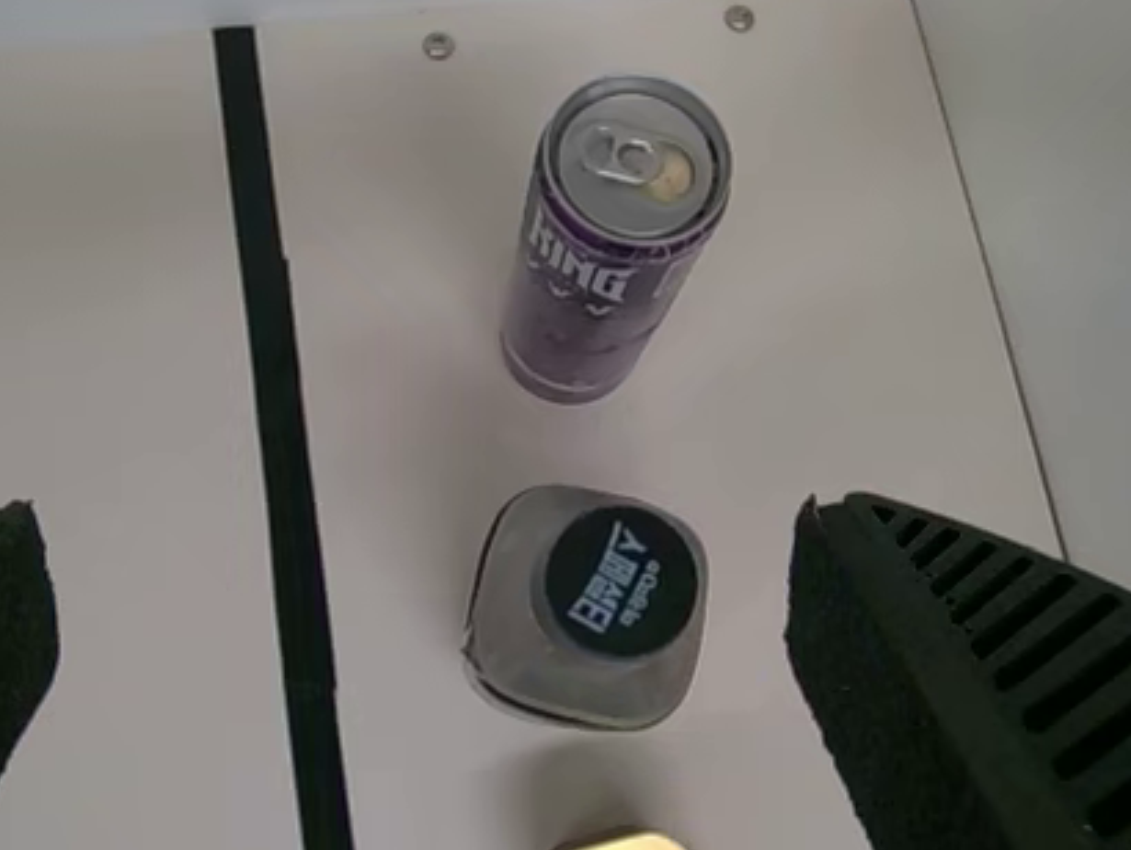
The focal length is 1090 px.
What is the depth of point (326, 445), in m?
0.435
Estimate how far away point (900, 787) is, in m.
0.087
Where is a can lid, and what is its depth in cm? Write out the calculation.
Location: (635, 155)
Edges: (553, 158), (718, 158)
Apparent size = 718 - 553 = 165 px
Physical size ≈ 4.7 cm
Distance from the camera = focal length · physical size / apparent size = 1090 · 4.7 / 165 = 31.0 cm
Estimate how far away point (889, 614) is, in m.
0.092
